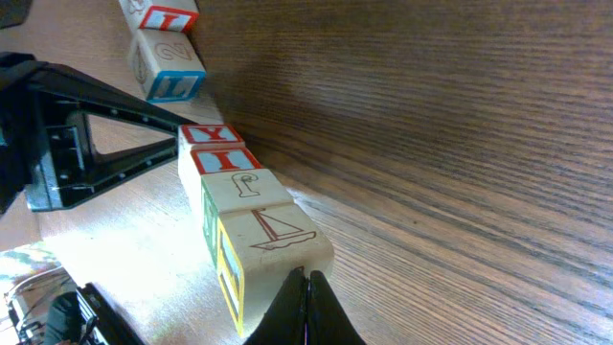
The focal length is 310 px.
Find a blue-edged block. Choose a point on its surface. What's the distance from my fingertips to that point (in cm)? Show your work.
Where the fingertips would meet: at (303, 285), depth ≈ 9.5 cm
Blue-edged block: at (169, 90), depth ≈ 19.0 cm
Forward = object depth - fingertip depth = 19.0 - 9.5 = 9.5 cm
Right of the fingertips ≈ -8.3 cm
Down from the fingertips ≈ -8.5 cm
Distance = √(forward² + right² + down²) = √(9.5² + (-8.3)² + (-8.5)²) = 15.2 cm
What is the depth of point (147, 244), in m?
0.321
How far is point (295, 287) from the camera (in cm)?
7.9
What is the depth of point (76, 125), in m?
0.148
